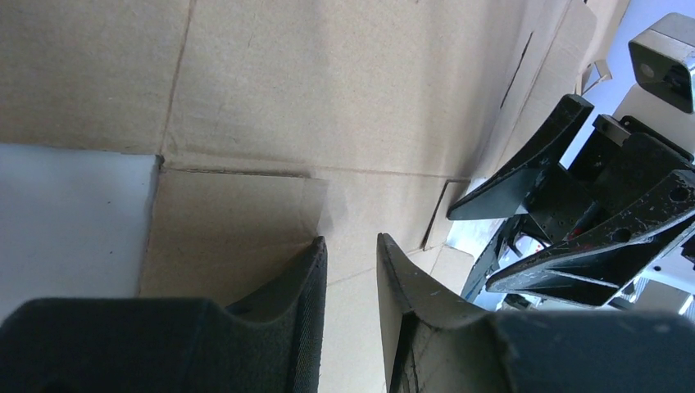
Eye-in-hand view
Depth reading at the spot at (429, 21) (inches)?
6 inches
For the log: distance between the spot at (429, 21) and the spot at (160, 241) (inches)?
5 inches
Which sits further from the lens, the spot at (295, 87) or the spot at (50, 131)?
The spot at (295, 87)
depth of the spot at (160, 241)
(in inches)
4 inches
How much greater is the camera distance to the spot at (624, 242) than to the spot at (210, 250) (inches)?
3 inches
